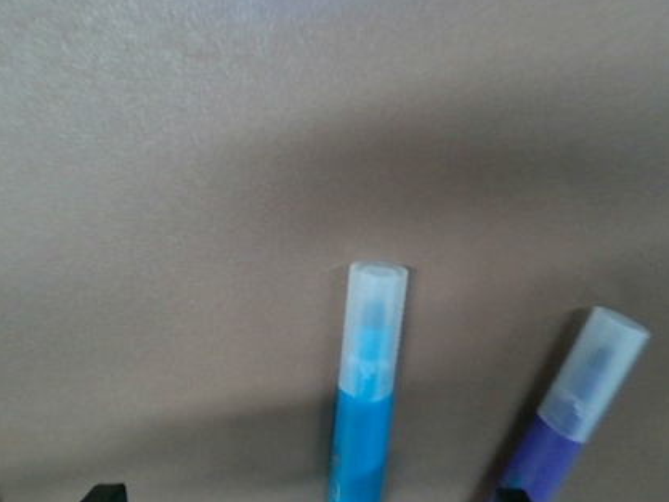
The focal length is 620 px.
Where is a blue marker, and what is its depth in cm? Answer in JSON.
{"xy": [361, 483], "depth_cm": 17.8}
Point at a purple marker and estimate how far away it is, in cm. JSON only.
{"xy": [549, 483], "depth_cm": 17.7}
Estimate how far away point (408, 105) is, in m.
0.159
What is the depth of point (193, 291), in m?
0.172
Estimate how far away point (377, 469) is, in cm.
17.9
